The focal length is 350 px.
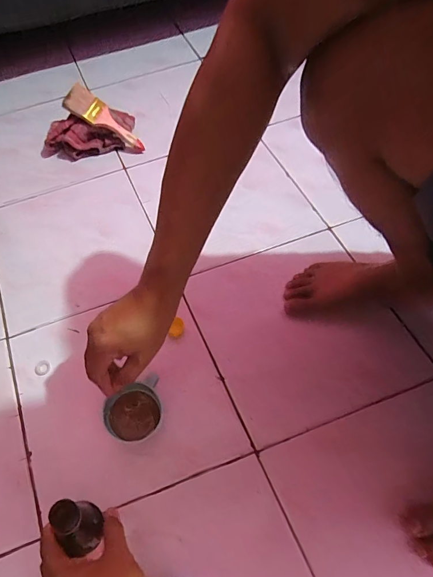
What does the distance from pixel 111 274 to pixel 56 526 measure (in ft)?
1.347

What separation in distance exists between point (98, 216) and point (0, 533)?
54.5 centimetres

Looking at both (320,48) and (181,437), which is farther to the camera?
(181,437)

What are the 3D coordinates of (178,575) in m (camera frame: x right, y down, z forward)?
(-0.049, 0.356, 0.398)

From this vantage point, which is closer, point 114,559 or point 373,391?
point 114,559

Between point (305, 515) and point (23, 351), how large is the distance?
0.471 m

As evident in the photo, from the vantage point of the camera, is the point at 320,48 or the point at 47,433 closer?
the point at 320,48

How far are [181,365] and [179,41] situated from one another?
0.908 meters

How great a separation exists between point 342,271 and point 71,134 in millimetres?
593

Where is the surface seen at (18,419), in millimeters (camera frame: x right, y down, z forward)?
(-296, 197, 458)

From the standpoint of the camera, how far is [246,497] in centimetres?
46.0

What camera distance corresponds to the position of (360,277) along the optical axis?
0.593 meters

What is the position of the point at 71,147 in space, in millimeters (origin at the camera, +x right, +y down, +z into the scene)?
(-318, -294, 730)

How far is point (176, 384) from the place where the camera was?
512 mm

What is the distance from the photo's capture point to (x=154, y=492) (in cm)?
43.5

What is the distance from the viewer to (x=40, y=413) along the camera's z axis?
0.465 meters

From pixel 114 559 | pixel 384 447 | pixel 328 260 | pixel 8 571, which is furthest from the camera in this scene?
pixel 328 260

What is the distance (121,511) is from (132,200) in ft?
1.785

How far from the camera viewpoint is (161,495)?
1.423 feet

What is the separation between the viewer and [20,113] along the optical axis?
0.837m

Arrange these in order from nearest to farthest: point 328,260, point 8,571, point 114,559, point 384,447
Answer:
point 114,559 < point 8,571 < point 384,447 < point 328,260

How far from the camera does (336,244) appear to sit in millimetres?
683

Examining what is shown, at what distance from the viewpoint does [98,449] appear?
45.1 cm
